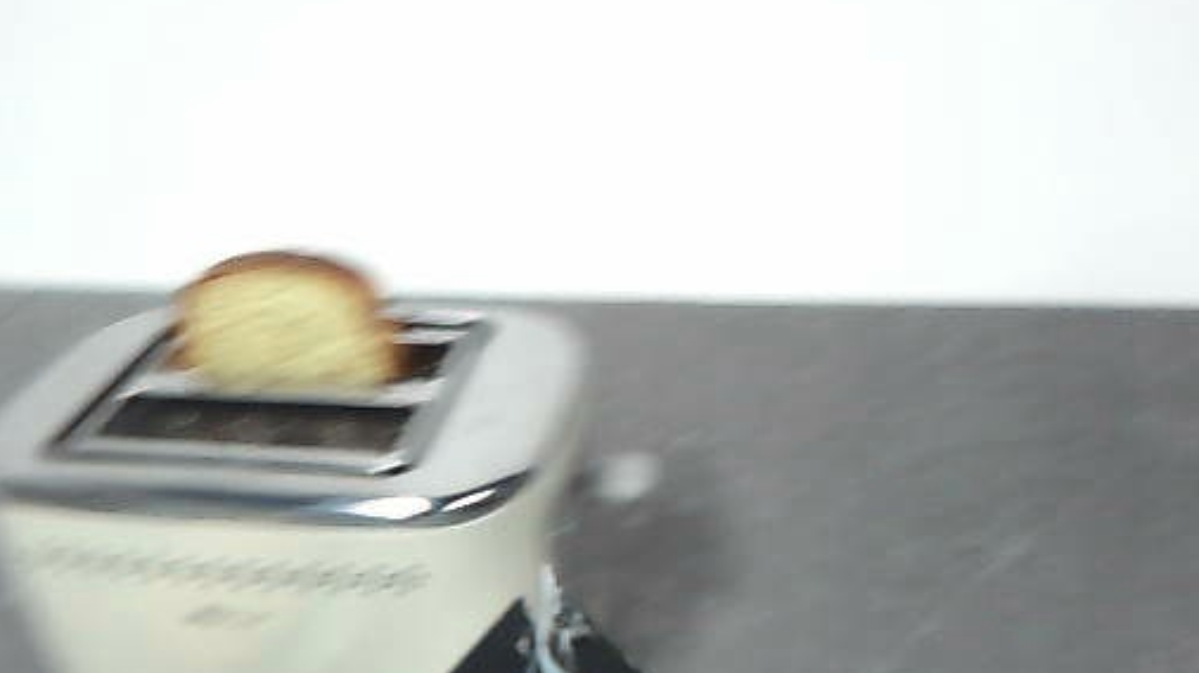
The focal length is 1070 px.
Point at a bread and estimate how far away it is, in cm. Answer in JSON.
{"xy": [271, 321], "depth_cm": 45.7}
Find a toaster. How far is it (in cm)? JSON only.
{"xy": [249, 577], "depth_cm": 41.4}
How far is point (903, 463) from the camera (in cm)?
65.8
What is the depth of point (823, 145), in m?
0.760
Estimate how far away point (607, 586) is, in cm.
59.8
